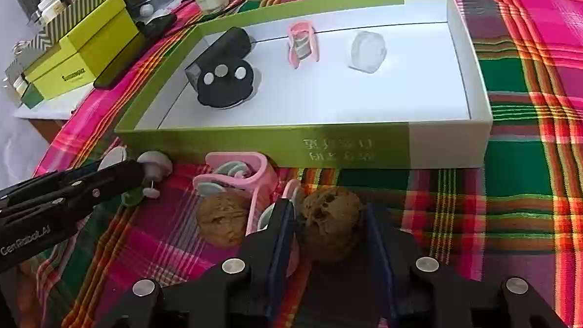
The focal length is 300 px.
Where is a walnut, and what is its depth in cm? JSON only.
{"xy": [330, 230], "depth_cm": 10.8}
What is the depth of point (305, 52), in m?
0.236
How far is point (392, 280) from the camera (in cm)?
7.4
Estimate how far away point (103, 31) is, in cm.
39.2
